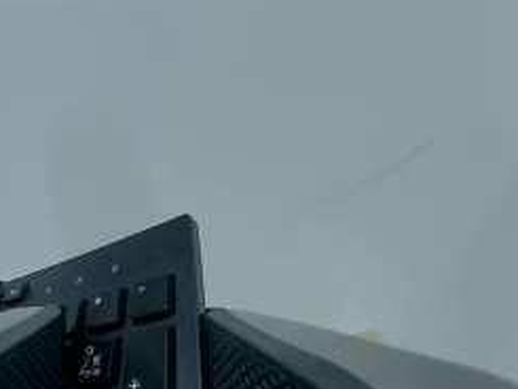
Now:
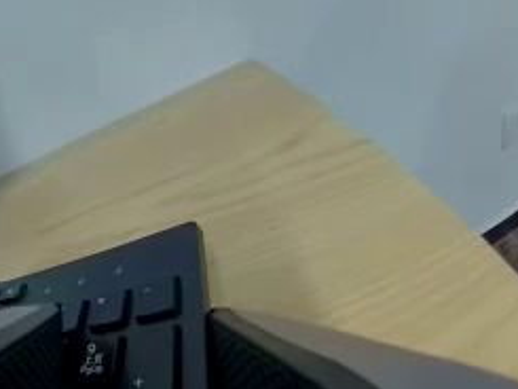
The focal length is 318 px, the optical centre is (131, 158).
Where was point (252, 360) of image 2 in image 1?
on the gripper
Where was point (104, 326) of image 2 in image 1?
on the gripper
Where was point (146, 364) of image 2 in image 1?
on the gripper
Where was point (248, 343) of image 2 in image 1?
on the gripper
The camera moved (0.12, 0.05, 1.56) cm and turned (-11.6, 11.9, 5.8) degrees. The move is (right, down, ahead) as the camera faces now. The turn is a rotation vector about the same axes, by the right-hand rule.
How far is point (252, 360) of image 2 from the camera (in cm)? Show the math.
Same point in image 1: it moves with the camera, so can't triangulate
Depth ≈ 8.0 cm
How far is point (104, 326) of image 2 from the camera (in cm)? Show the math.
Same point in image 1: it moves with the camera, so can't triangulate
Depth ≈ 11.7 cm
